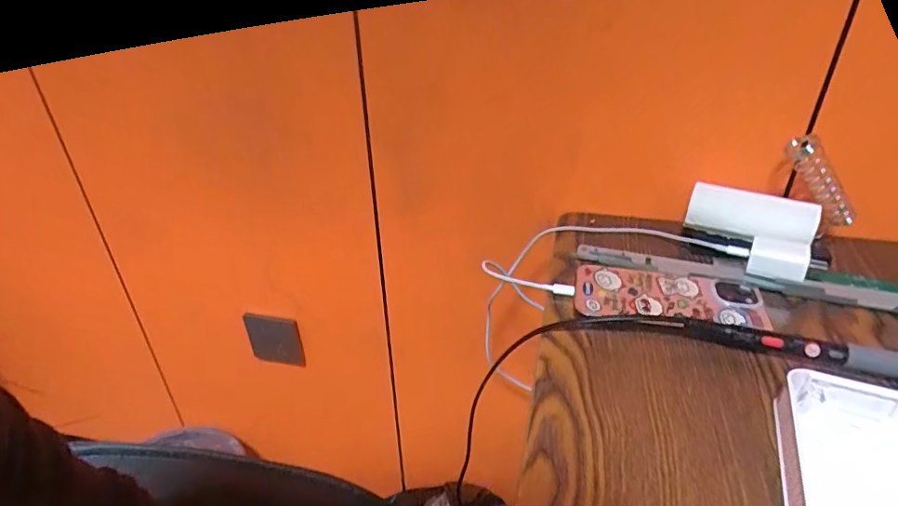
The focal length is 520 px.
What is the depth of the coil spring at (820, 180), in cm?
44.4
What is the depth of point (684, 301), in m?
0.408
